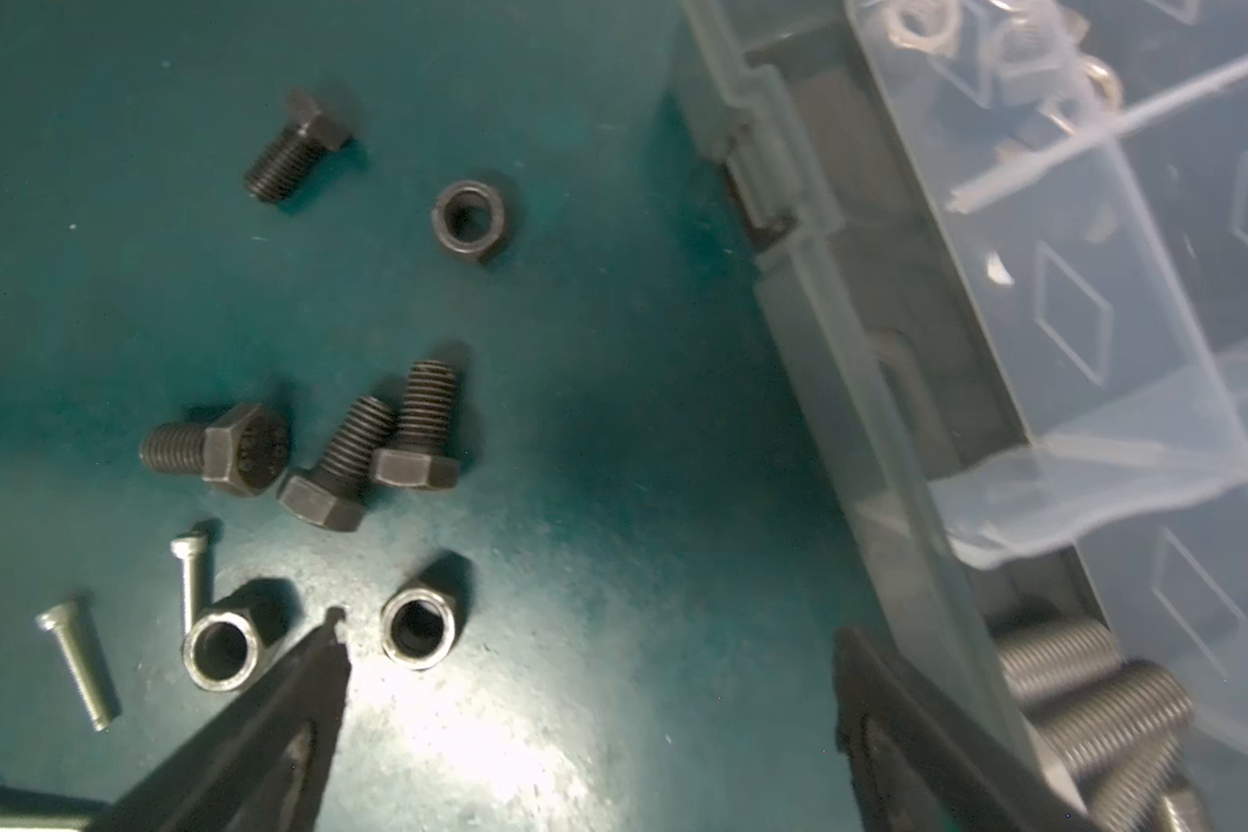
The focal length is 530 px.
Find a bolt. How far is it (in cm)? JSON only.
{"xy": [311, 133], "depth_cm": 15.3}
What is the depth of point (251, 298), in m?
0.165
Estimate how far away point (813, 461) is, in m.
0.166
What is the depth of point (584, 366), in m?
0.166
